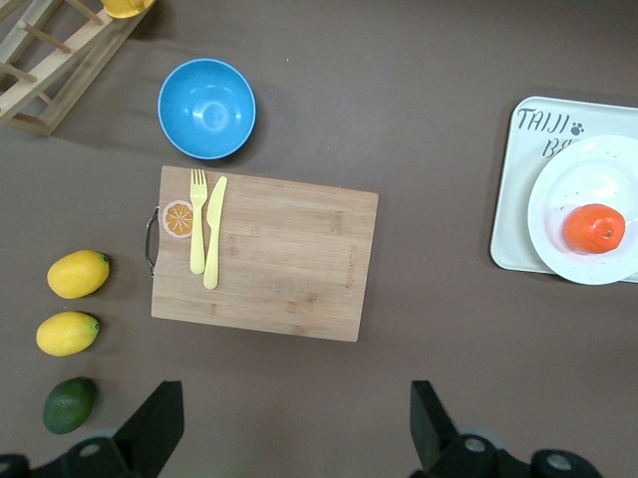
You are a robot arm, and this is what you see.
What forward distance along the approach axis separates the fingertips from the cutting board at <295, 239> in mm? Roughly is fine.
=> The cutting board is 433mm ahead.
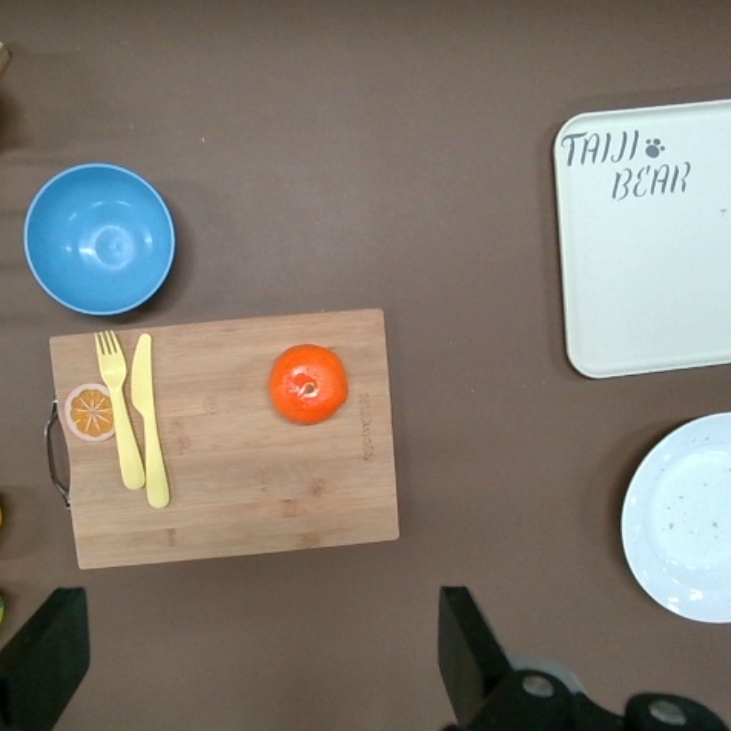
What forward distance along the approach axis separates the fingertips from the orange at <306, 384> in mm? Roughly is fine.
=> The orange at <306, 384> is 376mm ahead.
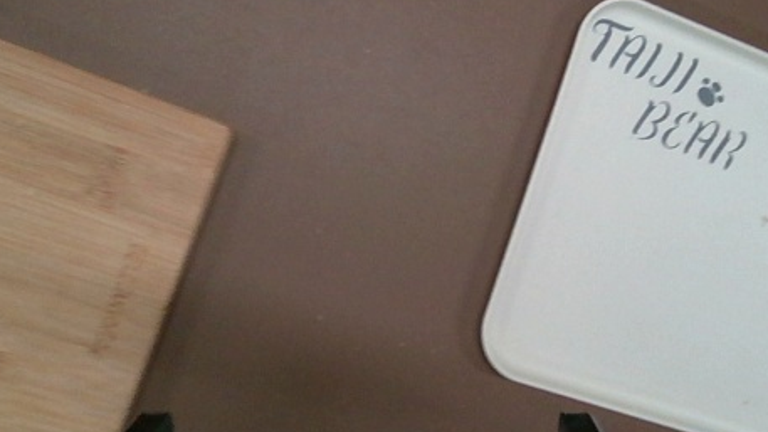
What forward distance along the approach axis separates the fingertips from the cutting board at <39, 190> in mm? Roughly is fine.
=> The cutting board at <39, 190> is 211mm ahead.
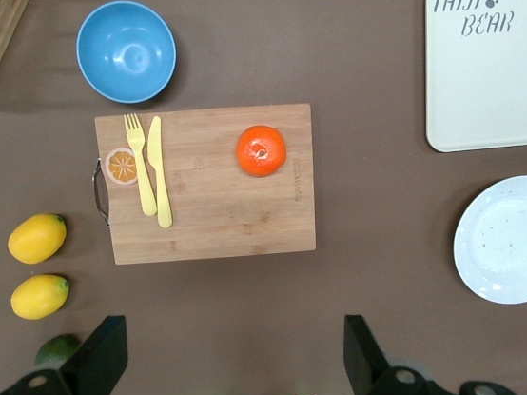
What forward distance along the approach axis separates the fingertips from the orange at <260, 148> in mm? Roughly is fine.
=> The orange at <260, 148> is 363mm ahead.
